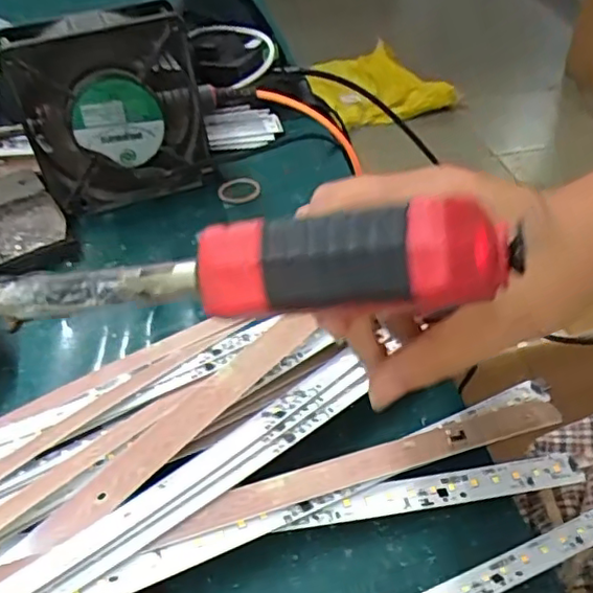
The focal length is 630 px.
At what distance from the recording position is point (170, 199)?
0.505 m

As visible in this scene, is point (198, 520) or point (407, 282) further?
point (198, 520)

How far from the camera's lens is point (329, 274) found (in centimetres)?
18.0

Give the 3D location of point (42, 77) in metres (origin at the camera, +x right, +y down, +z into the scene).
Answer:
(-0.165, -0.139, 0.444)

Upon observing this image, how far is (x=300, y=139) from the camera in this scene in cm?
53.1

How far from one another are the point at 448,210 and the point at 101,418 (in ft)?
0.681

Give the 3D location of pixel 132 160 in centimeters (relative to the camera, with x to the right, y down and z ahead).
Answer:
(-11.9, -9.6, 48.5)

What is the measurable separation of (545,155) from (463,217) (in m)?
2.017

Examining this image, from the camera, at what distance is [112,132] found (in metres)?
0.469

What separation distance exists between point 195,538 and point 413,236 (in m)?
0.160

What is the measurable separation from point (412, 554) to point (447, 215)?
162 millimetres

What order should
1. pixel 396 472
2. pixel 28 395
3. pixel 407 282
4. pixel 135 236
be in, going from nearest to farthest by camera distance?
pixel 407 282
pixel 396 472
pixel 28 395
pixel 135 236

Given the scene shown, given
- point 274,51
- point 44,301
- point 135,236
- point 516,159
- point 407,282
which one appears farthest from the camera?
point 516,159

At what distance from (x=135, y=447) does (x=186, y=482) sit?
30mm

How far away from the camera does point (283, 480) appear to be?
0.273 m

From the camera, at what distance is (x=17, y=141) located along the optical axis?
1.699 feet

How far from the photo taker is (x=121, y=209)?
50.4 cm

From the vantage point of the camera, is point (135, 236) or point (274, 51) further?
point (274, 51)

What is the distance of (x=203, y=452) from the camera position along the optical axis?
0.289m

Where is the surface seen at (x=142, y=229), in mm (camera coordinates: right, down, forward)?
(-113, -47, 480)

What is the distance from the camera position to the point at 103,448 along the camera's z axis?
0.283 m

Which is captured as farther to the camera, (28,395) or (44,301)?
(28,395)

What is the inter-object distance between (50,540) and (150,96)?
32.2cm
